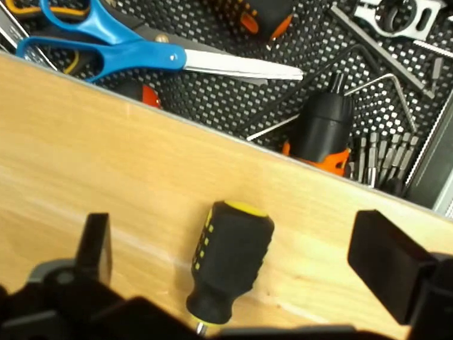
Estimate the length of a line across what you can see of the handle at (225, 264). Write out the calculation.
Actual size ~ 3.8 cm
Endpoints: (194, 253), (257, 276)
Size in the image = sqrt((257 - 194)**2 + (276 - 253)**2) = 67 px
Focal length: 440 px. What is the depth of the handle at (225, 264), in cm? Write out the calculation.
Depth = focal length * actual size / size in the image = 440 * 3.8 / 67 = 25.0 cm
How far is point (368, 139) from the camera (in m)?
0.382
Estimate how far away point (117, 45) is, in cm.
35.0
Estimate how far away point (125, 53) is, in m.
0.350
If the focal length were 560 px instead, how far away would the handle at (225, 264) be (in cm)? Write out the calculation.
Depth = focal length * actual size / size in the image = 560 * 3.8 / 67 = 31.8 cm
